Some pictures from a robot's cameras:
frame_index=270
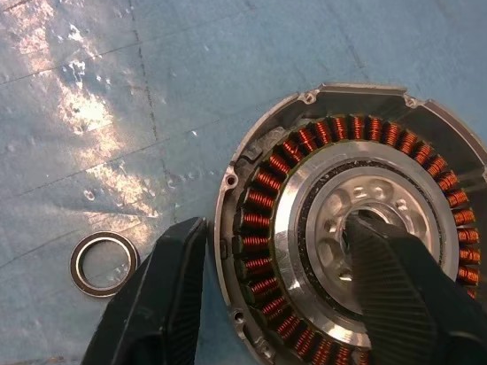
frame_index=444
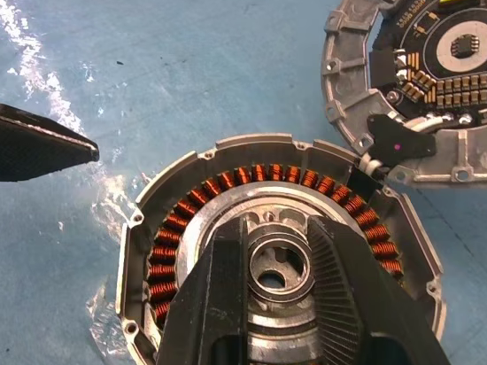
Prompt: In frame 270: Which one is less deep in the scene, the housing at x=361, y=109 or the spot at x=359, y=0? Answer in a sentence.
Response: Measured from the camera, the closer of the housing at x=361, y=109 and the spot at x=359, y=0 is the housing at x=361, y=109.

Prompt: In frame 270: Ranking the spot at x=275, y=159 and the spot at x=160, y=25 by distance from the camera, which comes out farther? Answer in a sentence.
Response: In terms of distance to the camera, between the spot at x=275, y=159 and the spot at x=160, y=25 the larger belongs to the spot at x=160, y=25.

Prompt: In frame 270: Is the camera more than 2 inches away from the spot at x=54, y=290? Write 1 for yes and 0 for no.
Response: 1

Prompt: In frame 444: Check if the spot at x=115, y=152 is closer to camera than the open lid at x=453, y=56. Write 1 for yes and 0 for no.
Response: 0

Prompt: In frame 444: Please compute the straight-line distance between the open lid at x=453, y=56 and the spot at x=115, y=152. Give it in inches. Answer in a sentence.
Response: From the open lid at x=453, y=56 to the spot at x=115, y=152 it is 5.7 inches.

